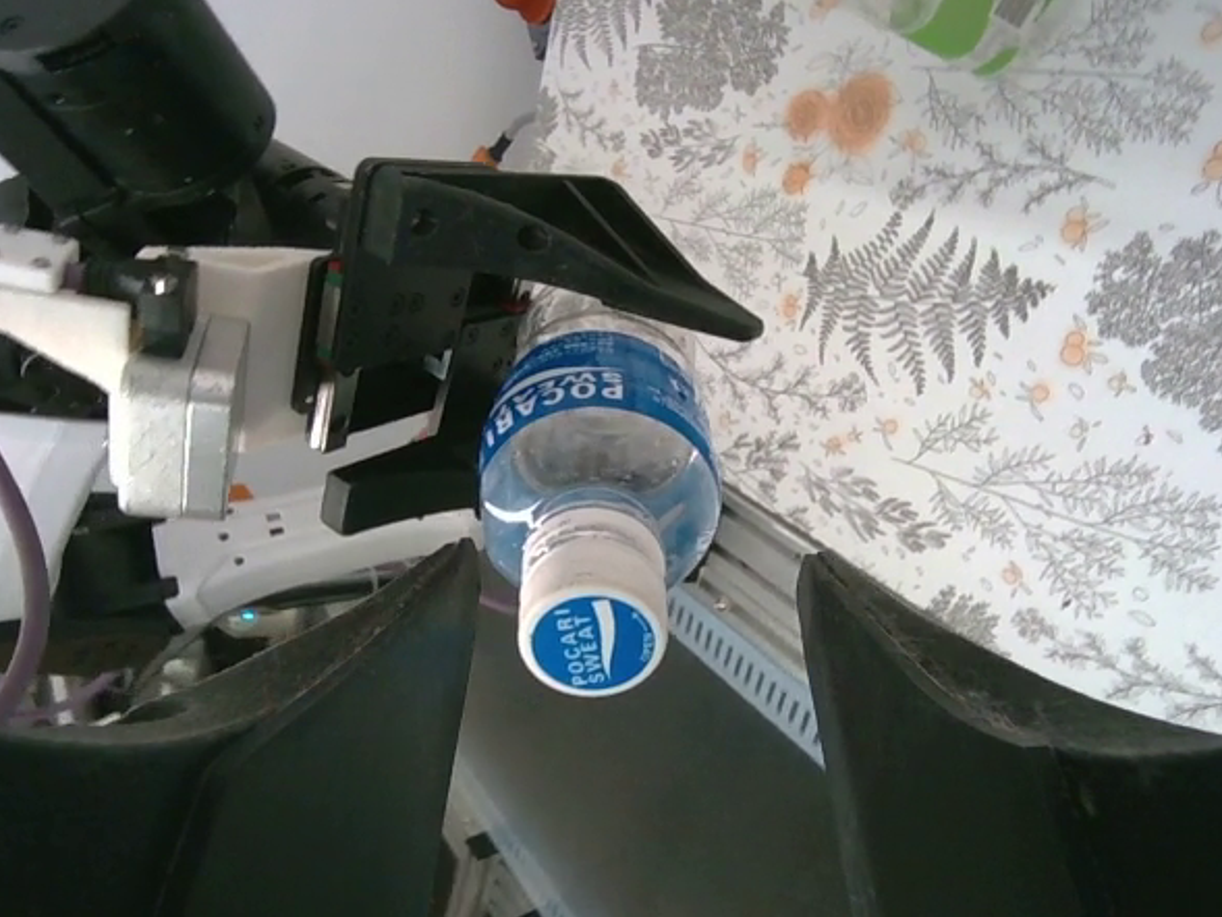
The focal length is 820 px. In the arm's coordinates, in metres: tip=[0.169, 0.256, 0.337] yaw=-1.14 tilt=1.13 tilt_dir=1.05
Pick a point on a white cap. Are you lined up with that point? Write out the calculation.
White cap: pixel (594, 563)
Spot straight below the gripper: (1218, 482)
Offset right in the image ≈ -0.012 m
Offset up in the image ≈ -0.002 m
Image right, in the arm's axes = (cos(yaw), sin(yaw)) = (cos(-1.14), sin(-1.14)) = (0.418, -0.909)
Image up, in the arm's axes = (-sin(yaw), cos(yaw)) = (0.909, 0.418)
Move = offset right * image right + offset up * image up = -0.012 * (0.418, -0.909) + (-0.002) * (0.909, 0.418) = (-0.007, 0.010) m
New position = tip + move = (0.169, 0.256) + (-0.007, 0.010) = (0.162, 0.266) m
Distance to move = sqrt((-0.007)^2 + 0.010^2) = 0.012 m
Lined up (within 0.02 m)? 0.012 < 0.02, so yes
